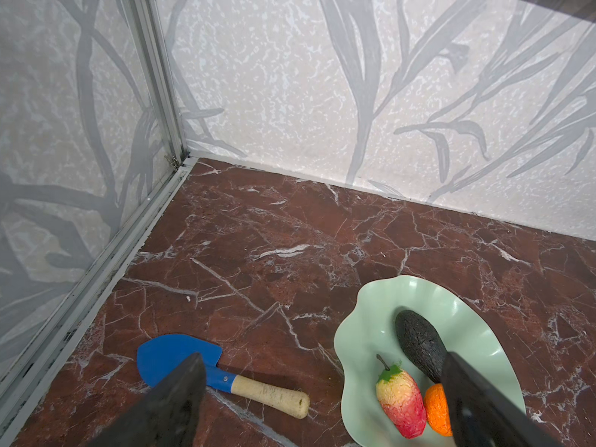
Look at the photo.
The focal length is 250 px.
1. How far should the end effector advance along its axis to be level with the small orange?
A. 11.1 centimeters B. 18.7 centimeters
A. 11.1 centimeters
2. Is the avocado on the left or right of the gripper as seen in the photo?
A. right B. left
A. right
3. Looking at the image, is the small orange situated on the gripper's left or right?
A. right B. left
A. right
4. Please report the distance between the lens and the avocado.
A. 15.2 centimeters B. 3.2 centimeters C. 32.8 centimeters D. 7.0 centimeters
C. 32.8 centimeters
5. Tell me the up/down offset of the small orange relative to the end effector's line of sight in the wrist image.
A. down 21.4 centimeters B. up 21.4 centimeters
A. down 21.4 centimeters
